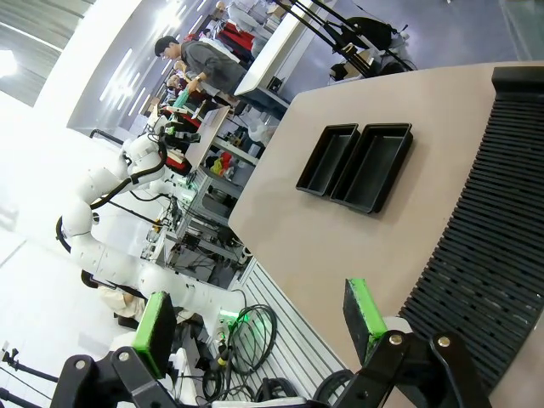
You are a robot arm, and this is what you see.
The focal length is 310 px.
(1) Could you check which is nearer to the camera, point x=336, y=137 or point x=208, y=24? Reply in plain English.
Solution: Point x=336, y=137 is in front.
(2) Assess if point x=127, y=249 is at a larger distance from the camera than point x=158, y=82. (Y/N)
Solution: N
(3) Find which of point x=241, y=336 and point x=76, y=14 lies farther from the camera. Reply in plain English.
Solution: I'd go with point x=76, y=14.
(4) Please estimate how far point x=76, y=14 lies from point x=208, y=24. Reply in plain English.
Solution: The distance is about 13.1 ft.
